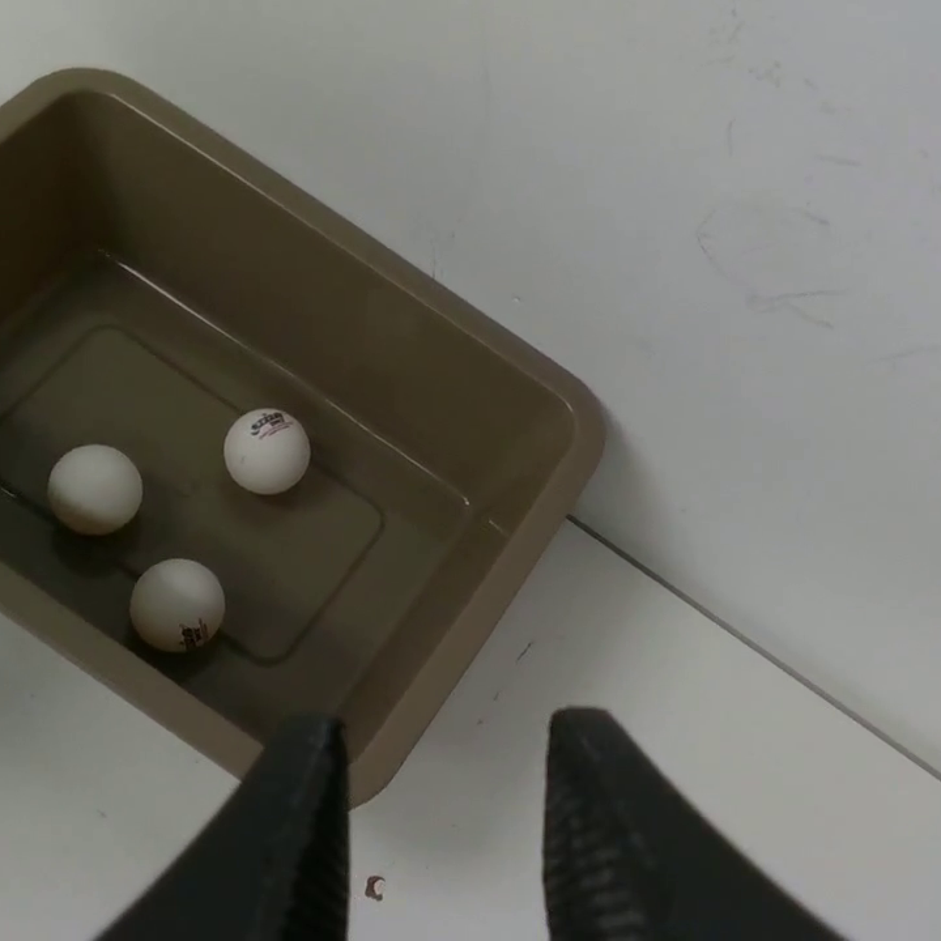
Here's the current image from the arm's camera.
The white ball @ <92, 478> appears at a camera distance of 20 inches.
